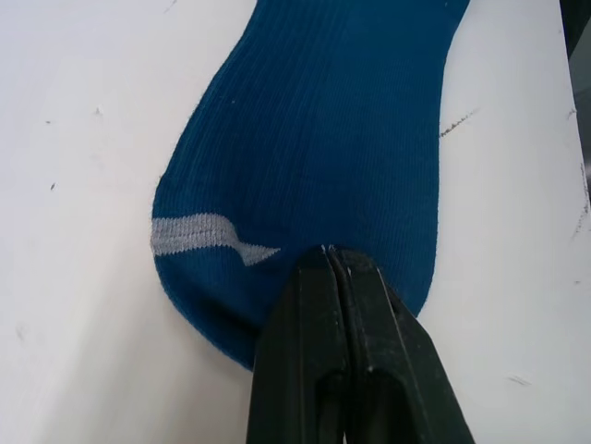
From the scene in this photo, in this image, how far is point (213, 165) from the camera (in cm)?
10.4

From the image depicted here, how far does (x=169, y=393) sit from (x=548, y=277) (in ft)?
0.352

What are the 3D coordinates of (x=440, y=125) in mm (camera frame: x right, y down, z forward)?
(51, -33, 127)

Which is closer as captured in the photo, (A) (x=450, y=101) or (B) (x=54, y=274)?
(B) (x=54, y=274)

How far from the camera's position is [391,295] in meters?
0.072

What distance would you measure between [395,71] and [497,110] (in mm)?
40

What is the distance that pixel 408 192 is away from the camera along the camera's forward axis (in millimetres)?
109

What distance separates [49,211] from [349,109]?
99 millimetres

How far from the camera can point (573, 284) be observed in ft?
0.337

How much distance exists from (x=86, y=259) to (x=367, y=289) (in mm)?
80

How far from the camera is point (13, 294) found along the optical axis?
0.100m

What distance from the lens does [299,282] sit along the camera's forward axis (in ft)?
0.237

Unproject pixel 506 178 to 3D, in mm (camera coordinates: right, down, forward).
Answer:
(69, -14, 118)

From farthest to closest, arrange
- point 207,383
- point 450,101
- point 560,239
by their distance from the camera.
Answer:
1. point 450,101
2. point 560,239
3. point 207,383

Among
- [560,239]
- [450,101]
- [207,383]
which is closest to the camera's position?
[207,383]

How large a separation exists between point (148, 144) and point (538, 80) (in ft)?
0.477

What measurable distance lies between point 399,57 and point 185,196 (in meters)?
0.093

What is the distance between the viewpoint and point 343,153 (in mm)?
112

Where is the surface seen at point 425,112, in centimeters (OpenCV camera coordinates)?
(4.5, -3.7, 12.6)

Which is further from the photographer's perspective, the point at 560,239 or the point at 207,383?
the point at 560,239

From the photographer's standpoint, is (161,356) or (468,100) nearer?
(161,356)

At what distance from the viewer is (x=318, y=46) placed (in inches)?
5.14

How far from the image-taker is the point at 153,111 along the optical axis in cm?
12.6
